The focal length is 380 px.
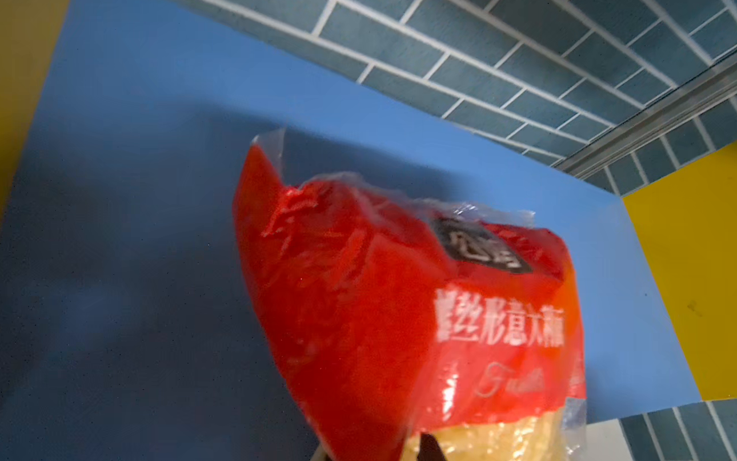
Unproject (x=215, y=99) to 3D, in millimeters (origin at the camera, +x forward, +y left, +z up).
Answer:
(184, 72, 57)

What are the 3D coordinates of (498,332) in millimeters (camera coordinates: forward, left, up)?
(110, -38, -28)

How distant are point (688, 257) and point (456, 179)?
27.8 centimetres

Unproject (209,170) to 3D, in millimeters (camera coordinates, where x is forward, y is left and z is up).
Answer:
(169, 69, 24)

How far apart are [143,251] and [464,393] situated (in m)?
0.119

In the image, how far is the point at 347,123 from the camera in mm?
225

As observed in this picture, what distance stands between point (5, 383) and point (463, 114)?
445mm

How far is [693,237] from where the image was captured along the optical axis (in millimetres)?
362

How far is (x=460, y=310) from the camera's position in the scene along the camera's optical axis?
0.336 feet

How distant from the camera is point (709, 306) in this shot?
345mm

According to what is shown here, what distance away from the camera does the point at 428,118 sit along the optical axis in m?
0.270

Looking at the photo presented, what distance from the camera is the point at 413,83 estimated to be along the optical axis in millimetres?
396

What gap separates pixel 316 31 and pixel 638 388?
0.369 metres

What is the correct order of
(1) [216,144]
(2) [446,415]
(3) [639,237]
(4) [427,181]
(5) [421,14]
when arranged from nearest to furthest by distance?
1. (2) [446,415]
2. (1) [216,144]
3. (4) [427,181]
4. (5) [421,14]
5. (3) [639,237]

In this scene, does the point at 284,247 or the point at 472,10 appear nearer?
the point at 284,247

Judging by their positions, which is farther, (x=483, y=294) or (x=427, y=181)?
(x=427, y=181)

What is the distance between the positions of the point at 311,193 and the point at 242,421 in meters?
0.080

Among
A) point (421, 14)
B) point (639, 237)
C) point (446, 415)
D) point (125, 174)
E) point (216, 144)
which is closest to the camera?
point (446, 415)

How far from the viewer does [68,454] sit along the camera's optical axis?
4.36 inches

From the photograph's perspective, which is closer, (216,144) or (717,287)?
(216,144)

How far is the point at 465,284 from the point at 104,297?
0.383ft

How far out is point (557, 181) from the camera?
34.7 centimetres

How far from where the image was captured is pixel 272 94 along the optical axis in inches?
8.03
